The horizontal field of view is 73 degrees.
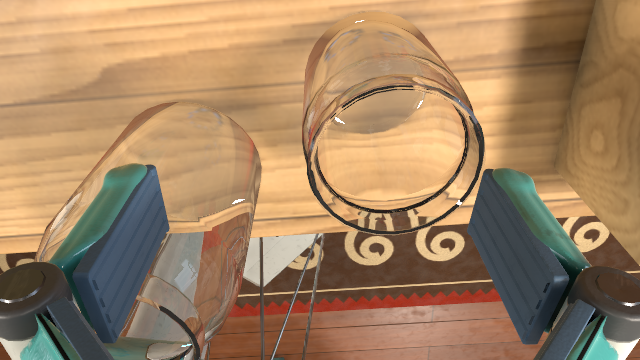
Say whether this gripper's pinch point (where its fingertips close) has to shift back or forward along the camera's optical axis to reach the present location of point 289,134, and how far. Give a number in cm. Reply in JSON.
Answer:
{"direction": "forward", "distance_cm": 18.2}

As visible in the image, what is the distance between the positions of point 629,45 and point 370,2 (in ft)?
0.48

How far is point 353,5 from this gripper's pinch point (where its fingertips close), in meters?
0.18

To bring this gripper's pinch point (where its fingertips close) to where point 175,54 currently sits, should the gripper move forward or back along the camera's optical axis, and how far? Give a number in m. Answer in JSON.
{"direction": "forward", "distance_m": 0.149}

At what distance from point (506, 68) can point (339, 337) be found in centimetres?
157.3

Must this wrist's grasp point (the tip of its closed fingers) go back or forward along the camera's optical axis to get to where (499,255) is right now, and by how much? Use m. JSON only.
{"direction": "back", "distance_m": 0.018}

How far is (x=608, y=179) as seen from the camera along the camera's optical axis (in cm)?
26.8

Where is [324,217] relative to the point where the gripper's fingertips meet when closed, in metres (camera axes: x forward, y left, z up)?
(0.225, -0.004, -0.026)

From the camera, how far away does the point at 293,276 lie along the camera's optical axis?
151.5 cm

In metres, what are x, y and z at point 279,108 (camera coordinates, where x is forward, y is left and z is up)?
(0.307, 0.029, 0.050)

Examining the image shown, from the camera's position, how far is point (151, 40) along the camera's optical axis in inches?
11.05

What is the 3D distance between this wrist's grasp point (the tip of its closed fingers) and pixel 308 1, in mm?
175

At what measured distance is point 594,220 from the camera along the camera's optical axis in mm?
1390

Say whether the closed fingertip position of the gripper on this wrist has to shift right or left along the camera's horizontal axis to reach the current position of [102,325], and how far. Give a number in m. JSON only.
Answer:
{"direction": "left", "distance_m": 0.050}

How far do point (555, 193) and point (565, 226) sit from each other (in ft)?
4.00

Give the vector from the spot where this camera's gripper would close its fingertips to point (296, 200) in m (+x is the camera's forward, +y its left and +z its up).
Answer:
(0.215, 0.019, -0.011)

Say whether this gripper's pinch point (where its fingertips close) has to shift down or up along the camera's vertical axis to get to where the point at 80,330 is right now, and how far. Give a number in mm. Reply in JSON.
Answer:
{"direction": "down", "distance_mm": 22}

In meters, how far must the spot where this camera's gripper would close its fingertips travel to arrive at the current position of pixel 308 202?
0.22

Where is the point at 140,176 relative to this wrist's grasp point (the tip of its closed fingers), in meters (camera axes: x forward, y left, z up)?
(-0.015, 0.050, 0.006)

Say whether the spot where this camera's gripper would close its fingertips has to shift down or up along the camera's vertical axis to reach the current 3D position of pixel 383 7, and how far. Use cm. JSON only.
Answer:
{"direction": "up", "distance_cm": 11.2}
